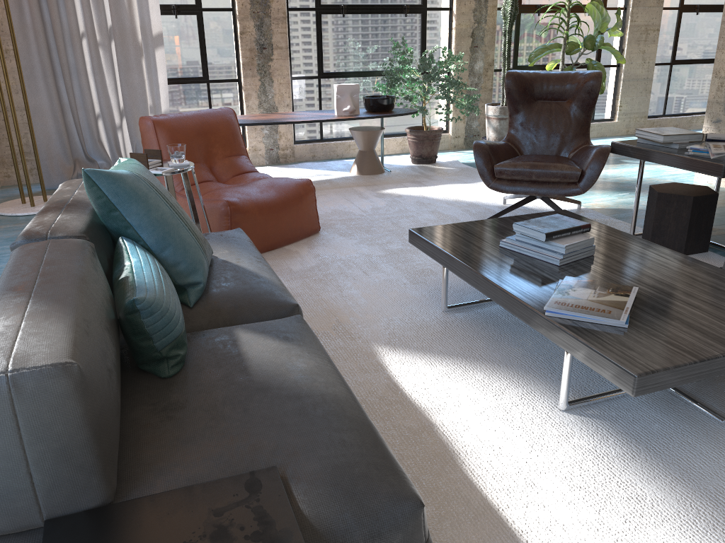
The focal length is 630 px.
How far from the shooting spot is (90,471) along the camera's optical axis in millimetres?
1130

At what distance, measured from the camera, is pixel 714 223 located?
4126mm

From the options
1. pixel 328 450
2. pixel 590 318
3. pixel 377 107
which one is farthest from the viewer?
pixel 377 107

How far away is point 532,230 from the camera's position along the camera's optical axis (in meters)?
2.57

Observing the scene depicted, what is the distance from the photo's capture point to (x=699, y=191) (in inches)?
137

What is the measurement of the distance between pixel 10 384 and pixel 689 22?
8.58 meters

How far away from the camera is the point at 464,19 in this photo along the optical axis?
6.49 m

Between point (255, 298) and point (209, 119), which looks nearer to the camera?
point (255, 298)

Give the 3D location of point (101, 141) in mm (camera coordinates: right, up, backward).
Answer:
(-2269, 1130, -5460)

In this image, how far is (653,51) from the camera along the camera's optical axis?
24.5ft

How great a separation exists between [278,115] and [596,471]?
4474mm

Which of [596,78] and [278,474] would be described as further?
[596,78]

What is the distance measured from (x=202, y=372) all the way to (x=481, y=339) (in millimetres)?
1312

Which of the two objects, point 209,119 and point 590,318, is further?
point 209,119

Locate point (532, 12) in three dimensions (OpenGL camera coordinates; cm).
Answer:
(185, 281, -681)

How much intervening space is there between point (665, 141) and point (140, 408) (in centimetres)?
317

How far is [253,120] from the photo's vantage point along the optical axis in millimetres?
5264

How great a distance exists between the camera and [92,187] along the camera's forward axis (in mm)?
1886

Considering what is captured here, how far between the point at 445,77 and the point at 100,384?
5023 millimetres

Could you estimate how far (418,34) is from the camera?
21.2 feet

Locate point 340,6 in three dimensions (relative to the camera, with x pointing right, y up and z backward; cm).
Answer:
(-22, 257, -609)

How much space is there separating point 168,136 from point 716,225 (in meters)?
3.50

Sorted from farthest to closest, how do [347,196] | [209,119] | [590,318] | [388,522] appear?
[347,196], [209,119], [590,318], [388,522]
